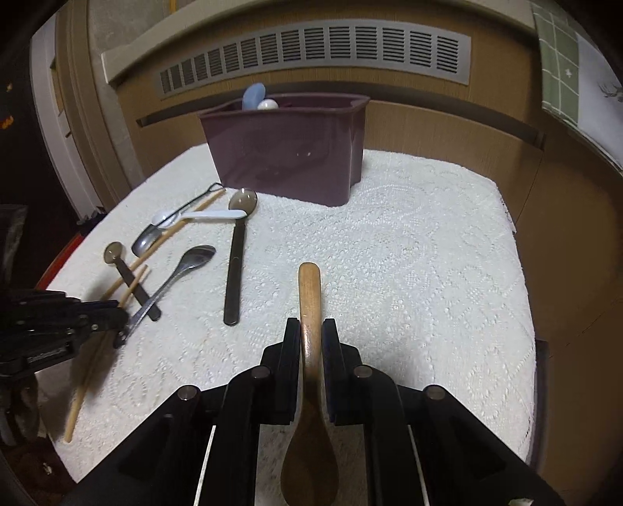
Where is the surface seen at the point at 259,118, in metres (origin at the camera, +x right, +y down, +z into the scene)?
(-0.048, -0.140, 0.197)

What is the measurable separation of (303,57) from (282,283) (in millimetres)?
330

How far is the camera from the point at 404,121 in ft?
0.940

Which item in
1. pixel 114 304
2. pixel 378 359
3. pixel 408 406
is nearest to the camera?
pixel 408 406

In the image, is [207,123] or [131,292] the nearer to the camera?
[131,292]

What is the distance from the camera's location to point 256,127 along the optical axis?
20.7 cm

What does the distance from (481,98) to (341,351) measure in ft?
1.202

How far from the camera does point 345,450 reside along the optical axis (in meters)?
0.102

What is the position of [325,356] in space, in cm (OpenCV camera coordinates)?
(0.6, 3.6, 8.8)

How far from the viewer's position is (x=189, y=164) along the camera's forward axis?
37.3 centimetres

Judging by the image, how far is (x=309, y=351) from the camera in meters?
0.119

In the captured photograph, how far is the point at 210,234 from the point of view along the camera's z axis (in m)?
0.232

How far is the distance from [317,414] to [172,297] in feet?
0.506

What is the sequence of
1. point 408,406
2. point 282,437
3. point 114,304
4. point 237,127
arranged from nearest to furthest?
point 408,406
point 282,437
point 114,304
point 237,127

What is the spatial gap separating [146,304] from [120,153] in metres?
0.597

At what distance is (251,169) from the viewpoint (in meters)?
0.252

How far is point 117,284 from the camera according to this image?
0.194m

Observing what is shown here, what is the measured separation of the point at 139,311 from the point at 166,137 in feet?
1.605

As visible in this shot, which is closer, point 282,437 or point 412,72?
point 282,437

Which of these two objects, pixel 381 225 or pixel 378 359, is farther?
pixel 381 225

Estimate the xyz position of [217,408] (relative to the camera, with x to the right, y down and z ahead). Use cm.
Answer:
(-2.9, 4.6, 6.2)

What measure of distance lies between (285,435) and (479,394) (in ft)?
0.408

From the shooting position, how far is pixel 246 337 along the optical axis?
15.5cm
